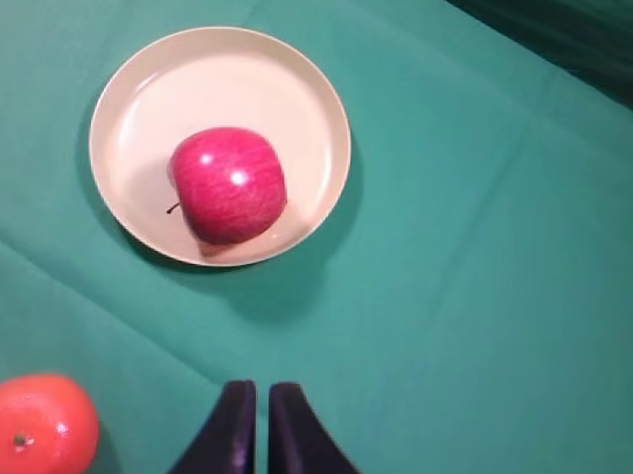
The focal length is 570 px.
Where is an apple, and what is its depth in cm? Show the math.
Pixel: (228, 185)
Edges: (211, 129), (249, 239)
Size in pixels = sqrt((249 - 211)**2 + (239 - 129)**2) = 116 px
Physical size ~ 7.4 cm
Depth = focal length * physical size / size in pixels = 570 * 7.4 / 116 = 36.4 cm
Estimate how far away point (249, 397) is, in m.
0.107
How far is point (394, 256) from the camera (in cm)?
37.7
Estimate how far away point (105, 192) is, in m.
0.375
